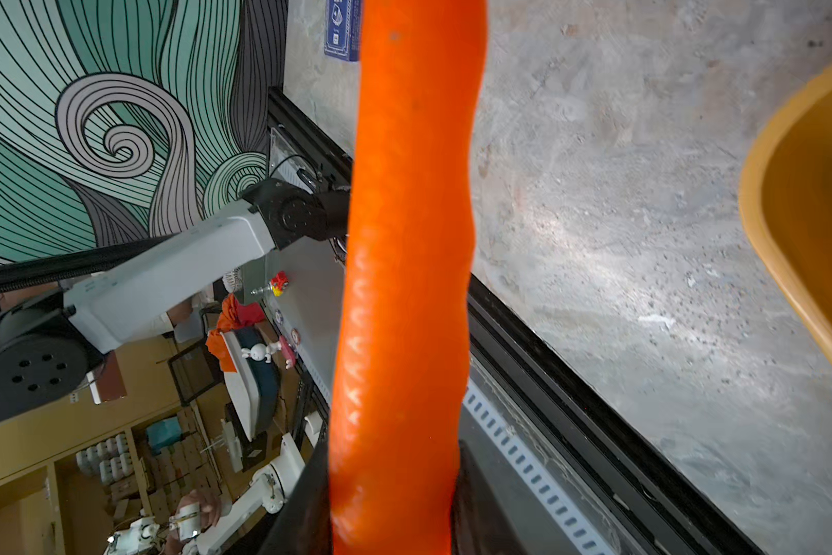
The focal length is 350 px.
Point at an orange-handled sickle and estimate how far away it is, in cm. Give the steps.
Pixel: (401, 376)
Opposite edges: (347, 260), (469, 270)
Size in the image = sqrt((469 - 347)^2 + (270 - 260)^2) = 122 px
True size ≈ 2.5 cm
Depth = focal length * true size / size in the image = 350 * 2.5 / 122 = 7.2 cm
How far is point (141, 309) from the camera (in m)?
0.352
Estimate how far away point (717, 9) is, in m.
0.202
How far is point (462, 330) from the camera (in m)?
0.073
